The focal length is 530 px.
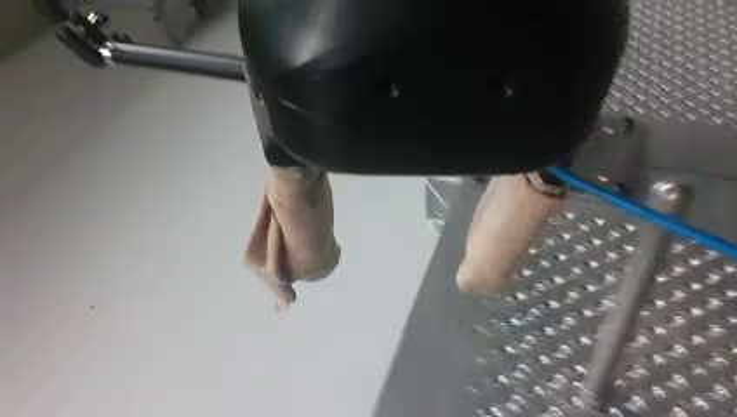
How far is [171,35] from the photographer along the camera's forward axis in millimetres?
2010

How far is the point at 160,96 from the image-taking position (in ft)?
5.607

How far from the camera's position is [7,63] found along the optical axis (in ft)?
6.583

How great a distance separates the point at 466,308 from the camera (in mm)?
340

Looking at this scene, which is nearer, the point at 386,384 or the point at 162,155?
the point at 386,384

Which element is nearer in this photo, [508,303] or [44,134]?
[508,303]

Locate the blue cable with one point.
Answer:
(644, 212)

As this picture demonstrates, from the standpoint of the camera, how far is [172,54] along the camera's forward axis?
657mm

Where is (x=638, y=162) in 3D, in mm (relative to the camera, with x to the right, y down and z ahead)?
(205, -48, 411)

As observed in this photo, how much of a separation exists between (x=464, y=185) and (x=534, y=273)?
97mm

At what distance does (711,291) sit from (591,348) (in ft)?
0.293

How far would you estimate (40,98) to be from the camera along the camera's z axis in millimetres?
1799

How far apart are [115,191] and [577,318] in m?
1.198

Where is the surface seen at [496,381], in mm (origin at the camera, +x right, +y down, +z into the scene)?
(70, 90, 304)

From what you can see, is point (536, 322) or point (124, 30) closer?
point (536, 322)

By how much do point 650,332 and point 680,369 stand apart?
26mm

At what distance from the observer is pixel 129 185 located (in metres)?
1.273

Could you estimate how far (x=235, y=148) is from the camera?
4.474ft

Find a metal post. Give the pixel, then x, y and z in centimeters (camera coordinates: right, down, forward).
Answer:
(633, 294), at (10.7, 2.9, 21.9)
